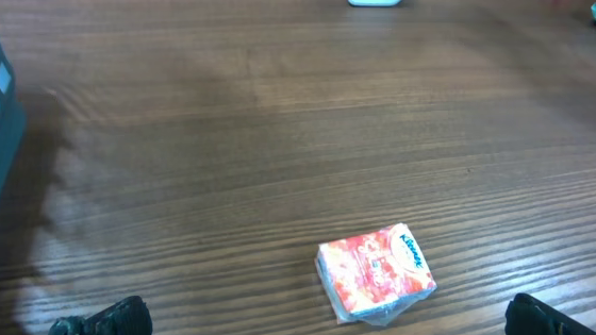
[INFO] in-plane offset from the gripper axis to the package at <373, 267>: right: 3.0 centimeters / down: 7.9 centimeters
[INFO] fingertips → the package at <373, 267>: 14.8 centimeters
